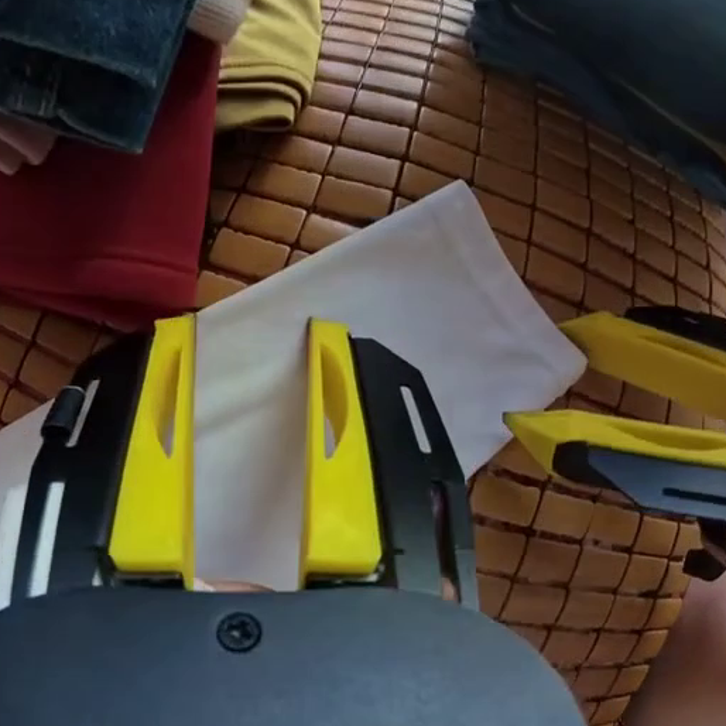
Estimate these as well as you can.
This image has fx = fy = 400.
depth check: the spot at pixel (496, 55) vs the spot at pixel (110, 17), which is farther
I'd go with the spot at pixel (496, 55).
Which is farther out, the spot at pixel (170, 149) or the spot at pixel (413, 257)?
Probably the spot at pixel (413, 257).
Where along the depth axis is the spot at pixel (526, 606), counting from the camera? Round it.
The camera is 0.21 metres from the spot at pixel (526, 606).
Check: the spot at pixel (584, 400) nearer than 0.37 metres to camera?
Yes
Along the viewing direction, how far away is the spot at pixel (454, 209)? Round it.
Looks like 0.23 metres.
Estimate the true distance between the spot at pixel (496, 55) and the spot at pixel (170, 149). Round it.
Around 0.27 metres.
